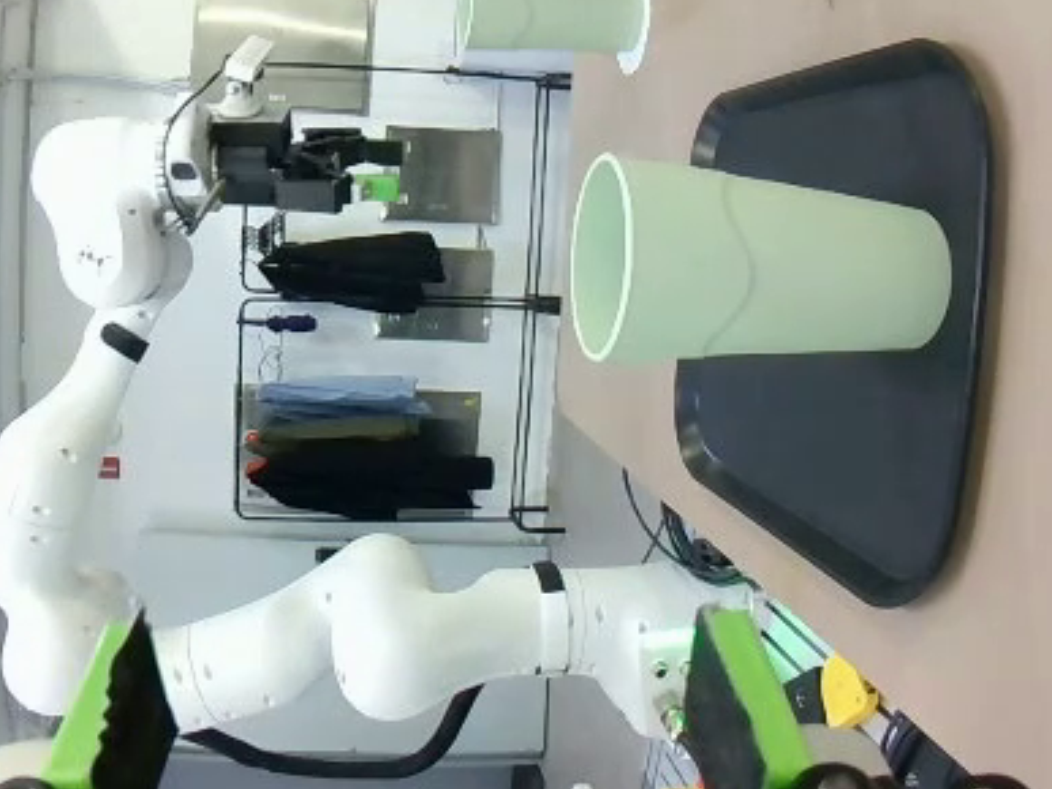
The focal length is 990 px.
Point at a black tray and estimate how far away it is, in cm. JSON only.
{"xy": [838, 452], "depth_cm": 48.7}
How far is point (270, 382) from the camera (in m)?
4.031
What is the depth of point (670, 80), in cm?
77.4
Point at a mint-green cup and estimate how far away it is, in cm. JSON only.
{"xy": [691, 262], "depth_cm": 36.8}
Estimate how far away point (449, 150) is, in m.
4.175
